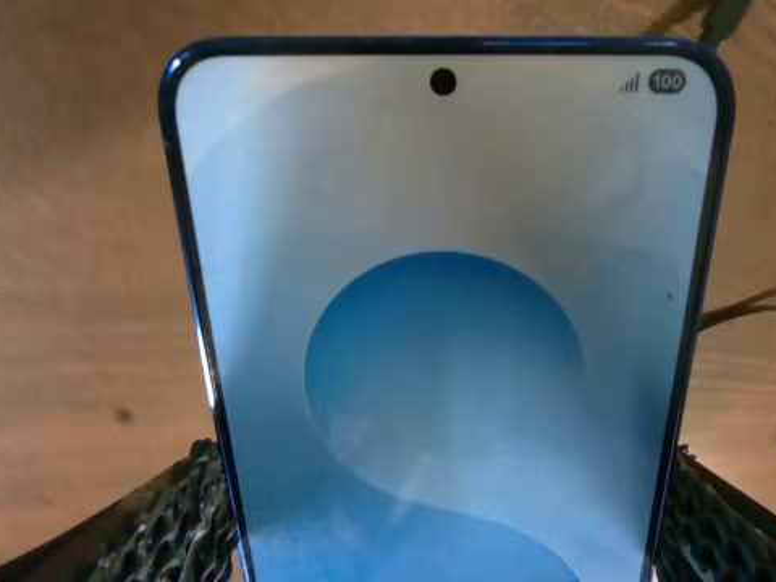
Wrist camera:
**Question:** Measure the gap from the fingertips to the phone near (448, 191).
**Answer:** Around 5 cm, I'd say.

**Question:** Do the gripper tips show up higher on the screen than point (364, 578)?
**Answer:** Yes.

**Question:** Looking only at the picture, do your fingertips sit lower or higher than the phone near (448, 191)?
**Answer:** The fingertips are lower in the picture.

